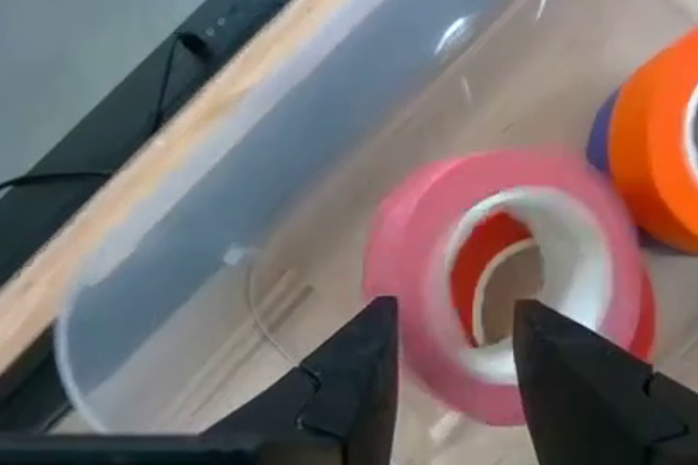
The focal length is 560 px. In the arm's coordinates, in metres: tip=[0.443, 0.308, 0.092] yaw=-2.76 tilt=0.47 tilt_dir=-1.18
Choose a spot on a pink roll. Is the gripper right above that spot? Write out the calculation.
Pink roll: pixel (507, 282)
Going straight down, the gripper lands at: (451, 329)
Offset right in the image ≈ 0.019 m
Offset up in the image ≈ 0.013 m
Image right, in the arm's axes = (cos(yaw), sin(yaw)) = (cos(-2.76), sin(-2.76)) = (-0.928, -0.372)
Image up, in the arm's axes = (-sin(yaw), cos(yaw)) = (0.372, -0.928)
Move = offset right * image right + offset up * image up = 0.019 * (-0.928, -0.372) + 0.013 * (0.372, -0.928) = (-0.013, -0.019) m
Target = tip + move = (0.443, 0.308) + (-0.013, -0.019) = (0.430, 0.289) m
Length of the move = sqrt((-0.013)^2 + (-0.019)^2) = 0.023 m
Lined up (within 0.02 m)? 0.023 >= 0.02, so no
